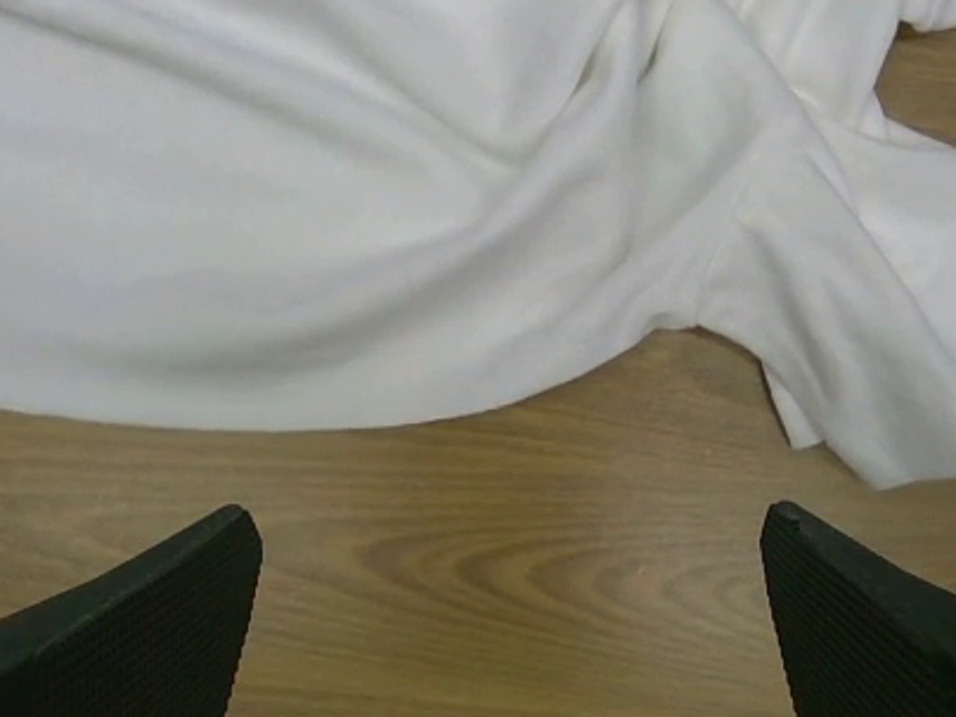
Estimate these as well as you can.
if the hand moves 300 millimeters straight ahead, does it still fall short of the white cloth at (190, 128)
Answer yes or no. No.
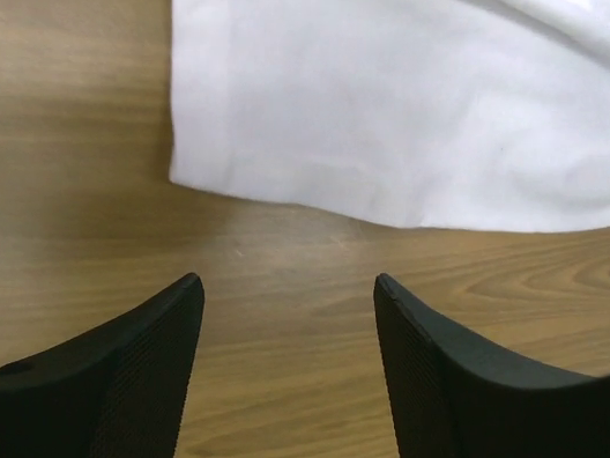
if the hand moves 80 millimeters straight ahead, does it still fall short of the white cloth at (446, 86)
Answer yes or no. Yes.
